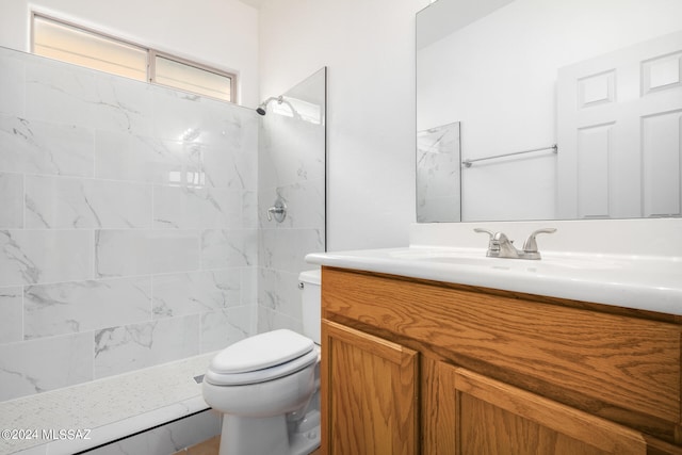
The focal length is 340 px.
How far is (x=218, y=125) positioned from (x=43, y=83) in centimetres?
90

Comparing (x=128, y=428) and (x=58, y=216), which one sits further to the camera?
(x=58, y=216)

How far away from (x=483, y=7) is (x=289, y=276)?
166cm

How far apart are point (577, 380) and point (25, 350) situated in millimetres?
2319

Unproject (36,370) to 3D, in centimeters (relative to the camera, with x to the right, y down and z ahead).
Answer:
(-156, 73, 172)

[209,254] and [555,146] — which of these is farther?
[209,254]

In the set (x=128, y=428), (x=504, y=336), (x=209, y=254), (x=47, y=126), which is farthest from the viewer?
(x=209, y=254)

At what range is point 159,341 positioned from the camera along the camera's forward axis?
2.05 meters

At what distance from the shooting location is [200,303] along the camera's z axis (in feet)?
7.28

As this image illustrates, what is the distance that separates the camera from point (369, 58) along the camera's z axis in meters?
1.60

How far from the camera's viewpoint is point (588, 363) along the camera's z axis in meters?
0.50

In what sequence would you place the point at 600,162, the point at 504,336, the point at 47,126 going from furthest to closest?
the point at 47,126 → the point at 600,162 → the point at 504,336

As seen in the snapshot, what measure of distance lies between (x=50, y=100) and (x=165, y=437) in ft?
5.85

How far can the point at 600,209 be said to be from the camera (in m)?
0.95

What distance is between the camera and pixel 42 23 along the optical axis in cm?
182

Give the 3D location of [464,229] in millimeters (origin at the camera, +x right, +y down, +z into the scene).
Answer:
(450, 8, 1228)

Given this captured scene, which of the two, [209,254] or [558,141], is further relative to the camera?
[209,254]

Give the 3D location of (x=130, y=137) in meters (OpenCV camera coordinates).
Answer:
(-1.24, -0.53, 1.97)

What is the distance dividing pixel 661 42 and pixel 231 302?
241 centimetres

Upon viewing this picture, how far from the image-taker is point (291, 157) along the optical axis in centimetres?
212

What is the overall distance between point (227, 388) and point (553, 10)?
1.63 metres

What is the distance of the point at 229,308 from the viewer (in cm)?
235

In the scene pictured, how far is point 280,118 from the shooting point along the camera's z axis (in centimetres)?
224
